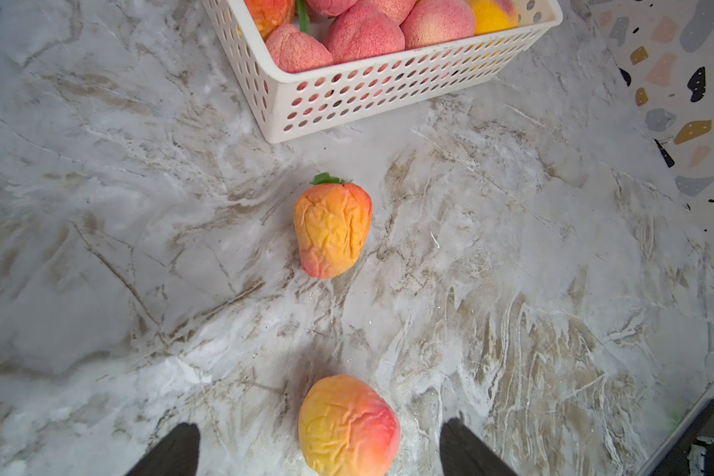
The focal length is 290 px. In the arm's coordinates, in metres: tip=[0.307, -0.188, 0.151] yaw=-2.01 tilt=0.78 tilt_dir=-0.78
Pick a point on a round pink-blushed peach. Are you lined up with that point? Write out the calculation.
Round pink-blushed peach: pixel (363, 34)
Going straight down, the gripper lands at: (262, 389)
Offset right in the picture ≈ 0.059 m
Offset up in the picture ≈ 0.258 m
Picture right, in the arm's axes = (cos(yaw), sin(yaw)) = (cos(-2.01), sin(-2.01)) = (-0.425, -0.905)
Picture up, in the arm's axes = (-sin(yaw), cos(yaw)) = (0.905, -0.425)
Move = offset right × picture right + offset up × picture up = 0.059 × (-0.425, -0.905) + 0.258 × (0.905, -0.425) = (0.208, -0.163) m
New position = tip + move = (0.307, -0.188) + (0.208, -0.163) = (0.515, -0.351) m
Length of the move = √(0.208² + (-0.163)²) = 0.264 m
Lined up (within 0.02 m)? 0.264 ≥ 0.02, so no
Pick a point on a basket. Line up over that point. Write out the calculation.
Basket: pixel (302, 103)
Going straight down, the gripper lands at: (262, 389)
Offset right in the picture ≈ 0.013 m
Offset up in the picture ≈ 0.196 m
Picture right, in the arm's axes = (cos(yaw), sin(yaw)) = (cos(-2.01), sin(-2.01)) = (-0.425, -0.905)
Picture up, in the arm's axes = (-sin(yaw), cos(yaw)) = (0.905, -0.425)
Move = offset right × picture right + offset up × picture up = 0.013 × (-0.425, -0.905) + 0.196 × (0.905, -0.425) = (0.172, -0.095) m
New position = tip + move = (0.307, -0.188) + (0.172, -0.095) = (0.479, -0.283) m
Length of the move = √(0.172² + (-0.095)²) = 0.196 m
Already lined up (within 0.02 m)? 0.196 ≥ 0.02, so no
